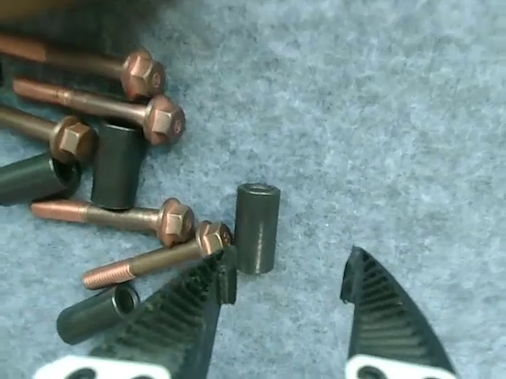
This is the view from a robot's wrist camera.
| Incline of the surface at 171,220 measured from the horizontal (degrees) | 17 |
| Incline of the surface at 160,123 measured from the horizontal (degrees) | 8 |
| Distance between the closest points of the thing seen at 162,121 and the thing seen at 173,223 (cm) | 2.2 |
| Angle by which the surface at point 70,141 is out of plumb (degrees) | 78 |
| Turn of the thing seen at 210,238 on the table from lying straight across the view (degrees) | 26 |
